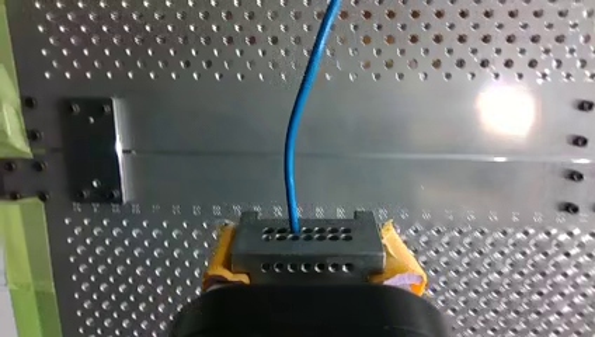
(1) In three-dimensional space, how far apart are the spot at pixel 486,267 and the spot at pixel 508,243?
A. 30 millimeters
B. 50 millimeters
Solution: A
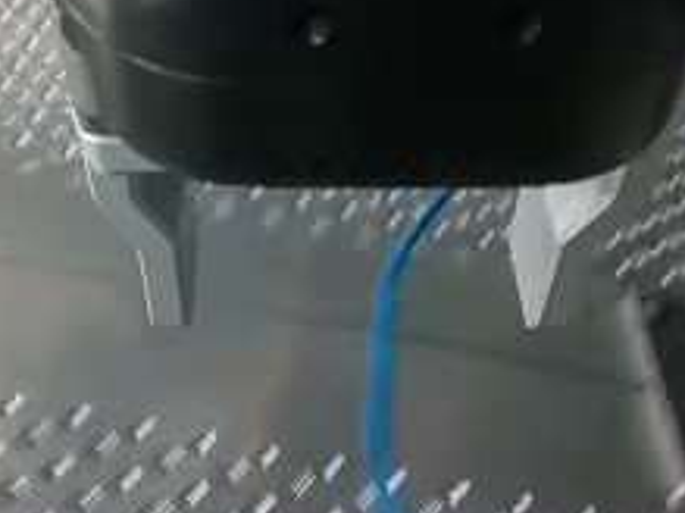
(2) In three-dimensional space, how far apart are the spot at pixel 35,98 and the spot at pixel 67,464?
A. 842 millimeters
B. 202 millimeters
C. 99 millimeters
D. 413 millimeters
Solution: B
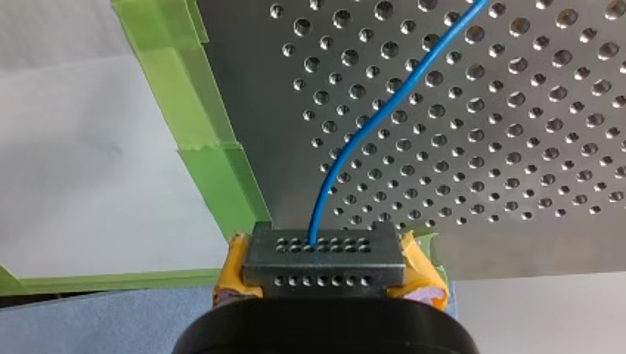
(3) In three-dimensional space, how far apart are the spot at pixel 267,31 and the spot at pixel 132,180?
A. 39 millimeters
B. 78 millimeters
C. 158 millimeters
Solution: C
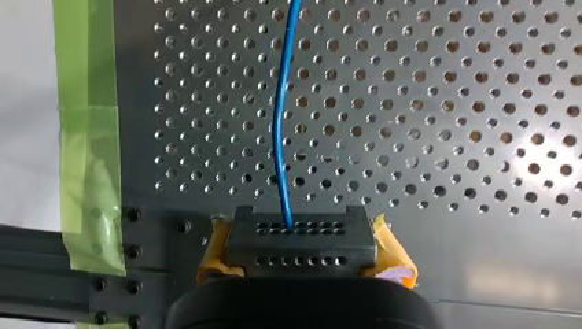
(4) In three-dimensional space, how far apart are the spot at pixel 503,310 and the spot at pixel 254,37?
A. 264 millimeters
B. 125 millimeters
Solution: A
